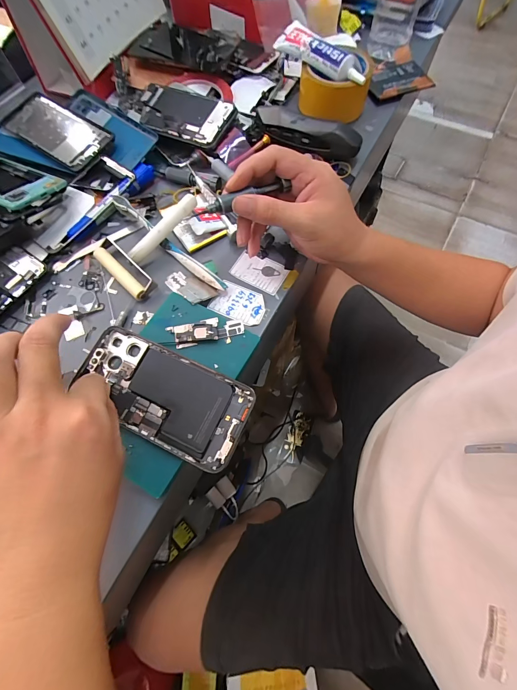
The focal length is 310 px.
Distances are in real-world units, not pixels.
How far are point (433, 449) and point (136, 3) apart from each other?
2.331 feet

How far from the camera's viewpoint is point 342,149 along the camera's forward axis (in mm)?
388

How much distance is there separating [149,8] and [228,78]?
18.2 cm

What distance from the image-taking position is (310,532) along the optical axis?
466 mm

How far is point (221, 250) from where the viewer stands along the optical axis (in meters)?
0.362

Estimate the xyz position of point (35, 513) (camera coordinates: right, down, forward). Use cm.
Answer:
(-12.0, 9.0, 16.6)

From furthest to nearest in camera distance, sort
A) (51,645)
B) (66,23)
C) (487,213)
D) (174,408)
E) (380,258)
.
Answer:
(487,213) → (66,23) → (380,258) → (174,408) → (51,645)

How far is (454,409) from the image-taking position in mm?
256

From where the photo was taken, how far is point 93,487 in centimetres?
18.3

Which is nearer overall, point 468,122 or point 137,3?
point 137,3

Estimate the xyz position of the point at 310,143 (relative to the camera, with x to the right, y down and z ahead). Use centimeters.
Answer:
(6.8, -26.0, 39.9)

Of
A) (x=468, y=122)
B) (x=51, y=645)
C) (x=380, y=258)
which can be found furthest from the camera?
(x=468, y=122)

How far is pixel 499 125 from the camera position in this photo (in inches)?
57.40

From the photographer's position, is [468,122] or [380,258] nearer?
[380,258]

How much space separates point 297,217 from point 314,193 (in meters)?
0.029

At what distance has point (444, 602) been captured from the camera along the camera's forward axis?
193 millimetres

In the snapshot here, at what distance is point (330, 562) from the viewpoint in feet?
1.402

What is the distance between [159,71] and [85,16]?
102 mm

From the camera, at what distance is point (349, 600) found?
396mm

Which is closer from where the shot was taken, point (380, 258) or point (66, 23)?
point (380, 258)

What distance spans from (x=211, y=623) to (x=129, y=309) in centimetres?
40.1

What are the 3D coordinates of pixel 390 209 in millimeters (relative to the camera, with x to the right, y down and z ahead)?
(553, -570, 1300)

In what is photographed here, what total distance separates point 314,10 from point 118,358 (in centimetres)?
59.1
